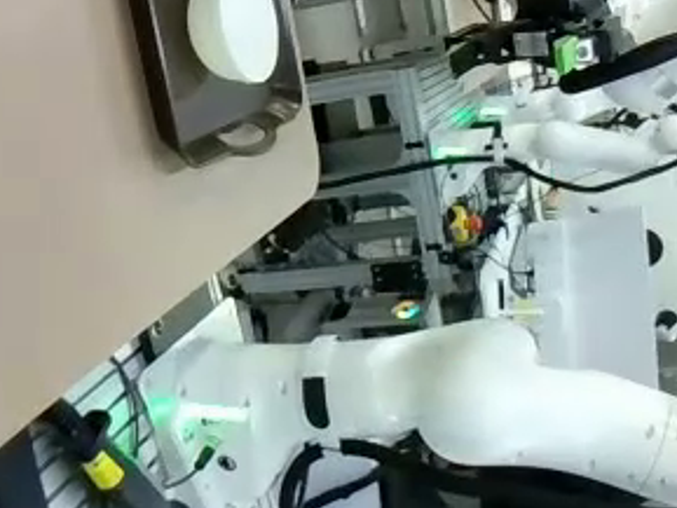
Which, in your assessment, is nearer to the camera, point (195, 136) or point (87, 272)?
point (87, 272)

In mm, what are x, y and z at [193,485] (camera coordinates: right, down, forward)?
(-161, 256, 907)

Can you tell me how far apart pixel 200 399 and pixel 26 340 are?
41.1 centimetres

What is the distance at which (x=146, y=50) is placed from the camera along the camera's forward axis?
681mm

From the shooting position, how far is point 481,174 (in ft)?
8.305

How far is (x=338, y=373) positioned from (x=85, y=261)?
360 mm

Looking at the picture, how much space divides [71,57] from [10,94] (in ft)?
0.259

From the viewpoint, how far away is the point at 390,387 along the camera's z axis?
852mm

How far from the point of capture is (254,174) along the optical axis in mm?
871

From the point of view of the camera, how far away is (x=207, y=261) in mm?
774

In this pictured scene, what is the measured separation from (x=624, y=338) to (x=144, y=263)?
6.814 feet

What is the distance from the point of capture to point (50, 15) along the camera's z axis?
57.4cm

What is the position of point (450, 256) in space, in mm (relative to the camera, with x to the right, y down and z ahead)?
(347, 7, 2612)

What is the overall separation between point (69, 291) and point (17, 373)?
0.080 metres

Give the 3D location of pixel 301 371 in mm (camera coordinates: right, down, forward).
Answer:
(-41, 127, 918)

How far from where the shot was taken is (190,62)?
2.454 ft

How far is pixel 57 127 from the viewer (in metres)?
0.579

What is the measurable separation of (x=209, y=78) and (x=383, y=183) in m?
1.801

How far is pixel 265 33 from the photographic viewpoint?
31.57 inches
